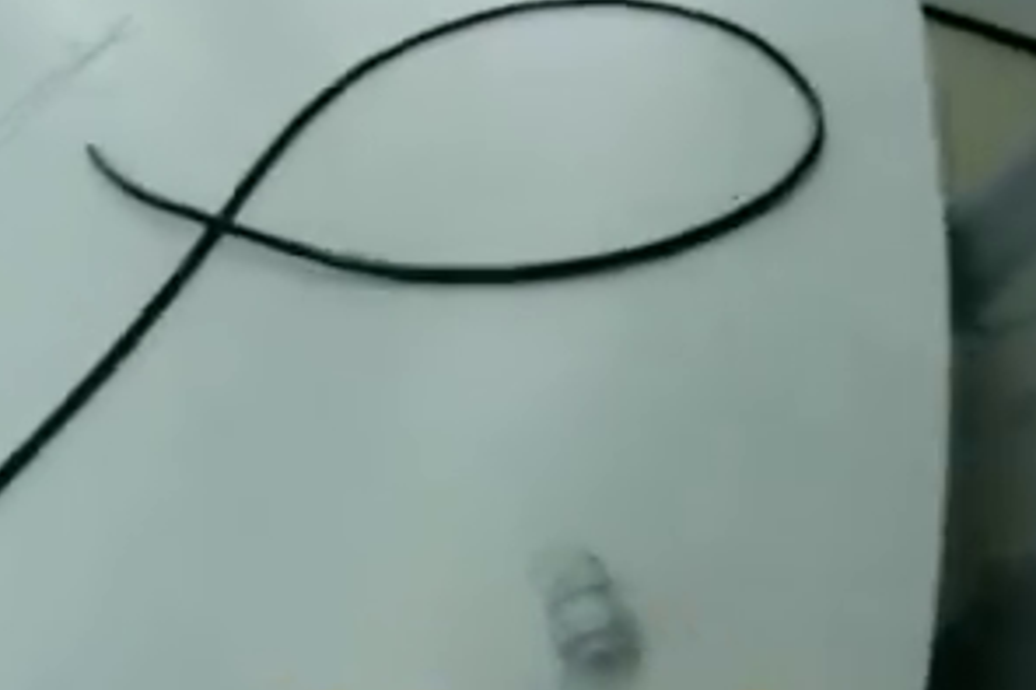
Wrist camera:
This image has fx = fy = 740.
Tell me the width of the gland in the real world. Tell me briefly. 25 millimeters
